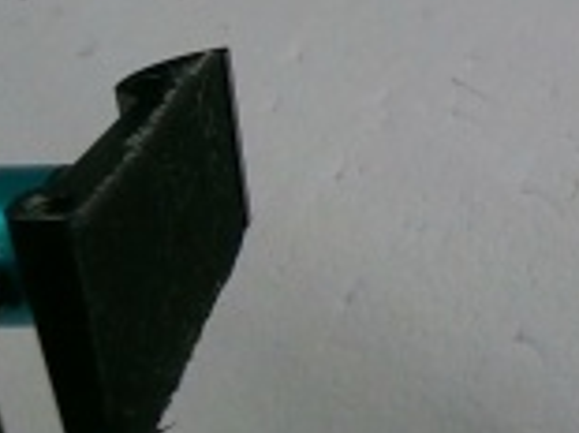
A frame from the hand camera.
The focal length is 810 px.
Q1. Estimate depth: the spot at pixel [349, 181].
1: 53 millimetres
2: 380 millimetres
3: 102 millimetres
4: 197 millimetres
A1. 4: 197 millimetres

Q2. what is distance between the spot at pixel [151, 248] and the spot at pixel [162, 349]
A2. 11 millimetres

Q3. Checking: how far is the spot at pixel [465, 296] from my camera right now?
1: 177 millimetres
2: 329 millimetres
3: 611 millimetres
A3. 1: 177 millimetres

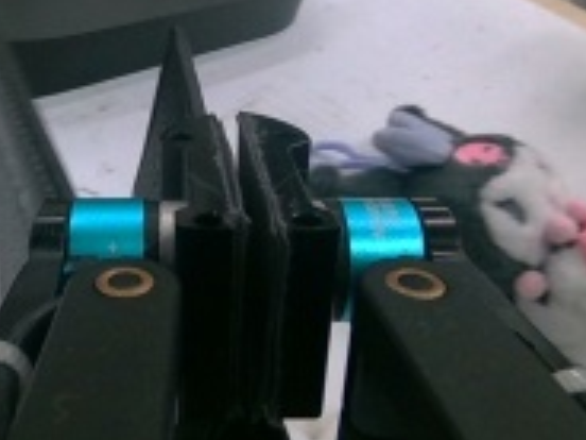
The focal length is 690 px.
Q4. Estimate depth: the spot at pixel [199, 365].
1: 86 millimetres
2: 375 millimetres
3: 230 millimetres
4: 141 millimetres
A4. 1: 86 millimetres

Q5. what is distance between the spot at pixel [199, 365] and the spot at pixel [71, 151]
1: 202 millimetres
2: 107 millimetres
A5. 1: 202 millimetres

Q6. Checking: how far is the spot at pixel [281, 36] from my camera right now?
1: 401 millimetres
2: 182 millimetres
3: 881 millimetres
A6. 1: 401 millimetres

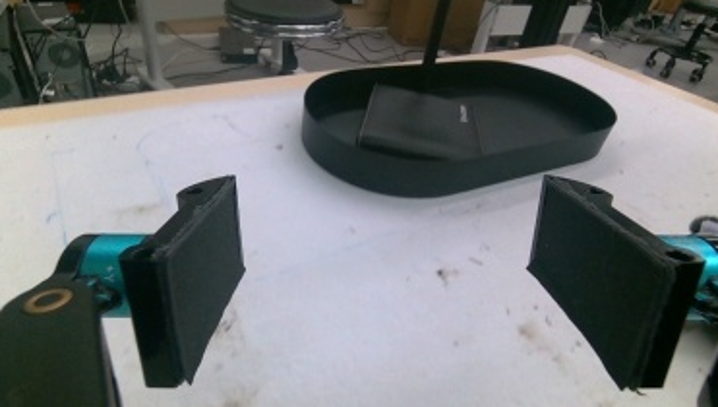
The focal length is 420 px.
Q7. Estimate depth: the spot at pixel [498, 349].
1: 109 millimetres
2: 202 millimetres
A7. 2: 202 millimetres

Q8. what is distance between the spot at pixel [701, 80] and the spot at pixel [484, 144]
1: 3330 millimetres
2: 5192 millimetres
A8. 1: 3330 millimetres

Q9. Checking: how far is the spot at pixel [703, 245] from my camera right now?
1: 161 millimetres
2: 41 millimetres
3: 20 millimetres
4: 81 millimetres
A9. 4: 81 millimetres

